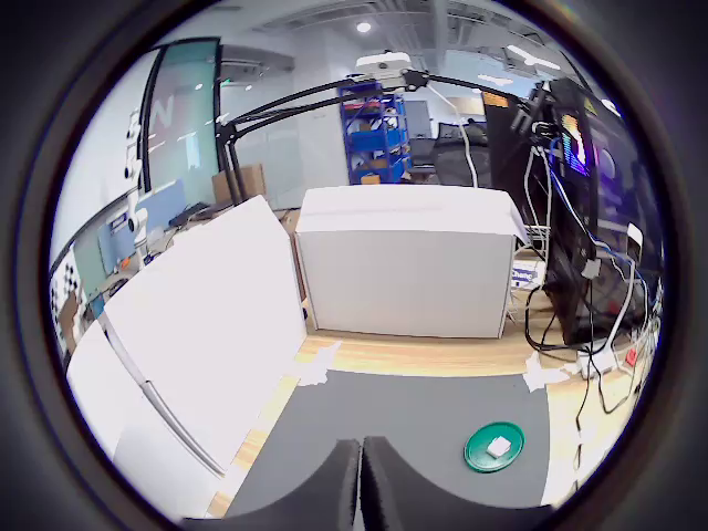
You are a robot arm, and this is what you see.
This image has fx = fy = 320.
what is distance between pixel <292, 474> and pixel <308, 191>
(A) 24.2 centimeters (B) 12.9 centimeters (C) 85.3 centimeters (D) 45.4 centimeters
(D)
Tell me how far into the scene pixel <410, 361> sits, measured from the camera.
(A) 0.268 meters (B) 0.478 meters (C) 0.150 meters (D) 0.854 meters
(B)
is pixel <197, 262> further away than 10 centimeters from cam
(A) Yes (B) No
(A)
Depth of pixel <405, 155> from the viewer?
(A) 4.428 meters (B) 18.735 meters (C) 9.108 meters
(A)
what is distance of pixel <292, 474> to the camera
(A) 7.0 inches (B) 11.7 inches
(B)
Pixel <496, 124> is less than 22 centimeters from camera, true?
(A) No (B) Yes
(A)
